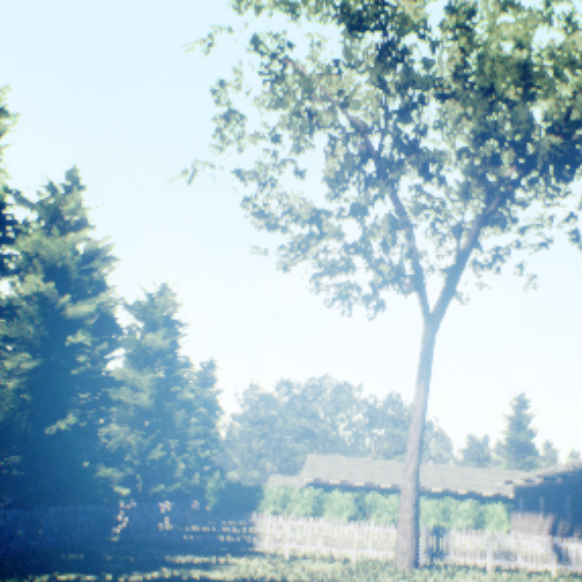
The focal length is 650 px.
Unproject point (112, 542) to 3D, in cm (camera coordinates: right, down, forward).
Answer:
(-610, 890, 2303)

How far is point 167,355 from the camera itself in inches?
1582

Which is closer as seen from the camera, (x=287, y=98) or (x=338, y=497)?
(x=287, y=98)

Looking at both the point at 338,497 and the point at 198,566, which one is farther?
the point at 338,497

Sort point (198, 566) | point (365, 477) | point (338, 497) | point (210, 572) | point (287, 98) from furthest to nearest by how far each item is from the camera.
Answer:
point (365, 477) → point (338, 497) → point (287, 98) → point (198, 566) → point (210, 572)

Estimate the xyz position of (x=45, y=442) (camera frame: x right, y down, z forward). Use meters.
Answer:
(-7.35, 4.77, 20.75)

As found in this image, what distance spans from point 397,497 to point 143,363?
22.6 meters

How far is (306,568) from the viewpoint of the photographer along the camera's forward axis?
19.4 metres

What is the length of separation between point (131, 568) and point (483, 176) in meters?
18.0

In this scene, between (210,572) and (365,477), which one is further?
(365,477)

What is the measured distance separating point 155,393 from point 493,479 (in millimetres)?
30302

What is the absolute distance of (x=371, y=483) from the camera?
49640 mm

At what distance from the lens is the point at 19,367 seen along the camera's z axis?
73.4ft

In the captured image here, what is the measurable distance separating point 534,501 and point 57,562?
32.1 metres

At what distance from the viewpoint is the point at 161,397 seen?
38.2 meters

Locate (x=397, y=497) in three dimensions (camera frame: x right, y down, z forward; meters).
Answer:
(8.41, 16.19, 48.58)

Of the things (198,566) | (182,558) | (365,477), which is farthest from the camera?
(365,477)

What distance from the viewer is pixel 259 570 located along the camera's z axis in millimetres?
18057

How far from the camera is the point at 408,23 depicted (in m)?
20.0

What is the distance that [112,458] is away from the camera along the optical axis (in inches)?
1145

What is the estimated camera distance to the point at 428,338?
23.1 m

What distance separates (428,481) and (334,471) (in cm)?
773

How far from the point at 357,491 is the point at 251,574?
1420 inches
